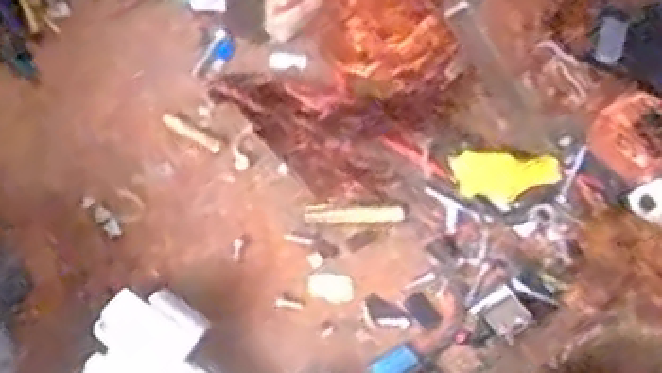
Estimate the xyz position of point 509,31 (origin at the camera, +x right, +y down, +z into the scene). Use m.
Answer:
(0.074, -0.064, 0.457)

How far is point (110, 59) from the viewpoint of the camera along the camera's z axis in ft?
1.68

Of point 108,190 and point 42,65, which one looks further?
point 42,65

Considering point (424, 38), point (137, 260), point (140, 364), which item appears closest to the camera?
point (140, 364)

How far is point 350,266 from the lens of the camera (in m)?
0.44

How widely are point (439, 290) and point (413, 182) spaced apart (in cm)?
5.4

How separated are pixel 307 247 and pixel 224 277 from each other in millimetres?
36

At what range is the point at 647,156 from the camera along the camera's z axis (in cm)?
43.6

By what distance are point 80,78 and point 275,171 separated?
0.364 ft

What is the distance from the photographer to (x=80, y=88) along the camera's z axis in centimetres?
50.0

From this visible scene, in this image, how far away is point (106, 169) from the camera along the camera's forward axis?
46.7 cm

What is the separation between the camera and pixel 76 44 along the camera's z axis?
0.52m

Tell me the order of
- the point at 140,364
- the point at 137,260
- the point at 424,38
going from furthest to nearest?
the point at 424,38 > the point at 137,260 > the point at 140,364

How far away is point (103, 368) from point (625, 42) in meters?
0.24

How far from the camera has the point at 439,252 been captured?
44.5 centimetres

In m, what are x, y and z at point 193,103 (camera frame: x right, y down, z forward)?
(-0.062, -0.038, 0.490)

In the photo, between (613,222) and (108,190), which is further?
(108,190)

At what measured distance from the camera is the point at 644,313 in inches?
14.68

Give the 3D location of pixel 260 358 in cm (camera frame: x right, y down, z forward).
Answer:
(-2.7, 6.6, 41.2)

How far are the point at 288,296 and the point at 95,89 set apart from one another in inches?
5.71

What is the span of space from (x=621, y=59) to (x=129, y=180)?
8.24 inches

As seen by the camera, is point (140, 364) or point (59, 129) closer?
point (140, 364)

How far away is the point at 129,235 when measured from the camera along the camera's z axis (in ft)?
1.46
